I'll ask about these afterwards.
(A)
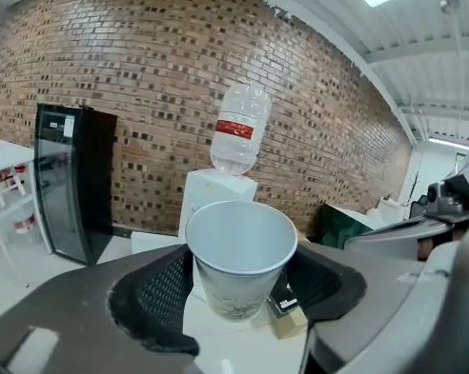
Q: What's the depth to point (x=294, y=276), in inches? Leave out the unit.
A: 3.1
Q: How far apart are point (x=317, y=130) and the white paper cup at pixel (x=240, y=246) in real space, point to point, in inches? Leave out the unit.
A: 58.7
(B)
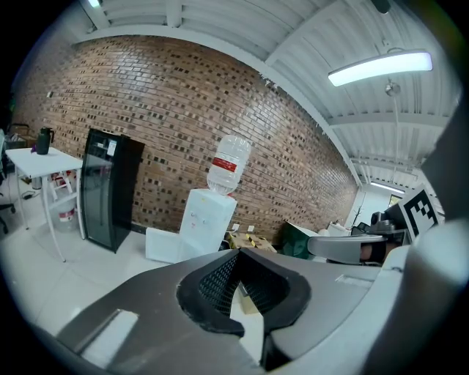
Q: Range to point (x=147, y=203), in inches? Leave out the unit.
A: 39.8
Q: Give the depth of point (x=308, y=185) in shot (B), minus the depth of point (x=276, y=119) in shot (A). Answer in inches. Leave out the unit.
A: 25.0
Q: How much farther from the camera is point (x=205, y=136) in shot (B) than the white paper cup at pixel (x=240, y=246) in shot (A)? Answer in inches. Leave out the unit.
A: 36.8
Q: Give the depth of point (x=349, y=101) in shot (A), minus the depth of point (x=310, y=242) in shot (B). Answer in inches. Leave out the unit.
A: 42.3
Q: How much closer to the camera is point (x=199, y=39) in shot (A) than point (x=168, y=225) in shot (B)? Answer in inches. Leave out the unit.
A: 17.7
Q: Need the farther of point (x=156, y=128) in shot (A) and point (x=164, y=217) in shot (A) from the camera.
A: point (x=164, y=217) in shot (A)
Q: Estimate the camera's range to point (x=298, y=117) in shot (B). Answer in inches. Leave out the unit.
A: 51.5
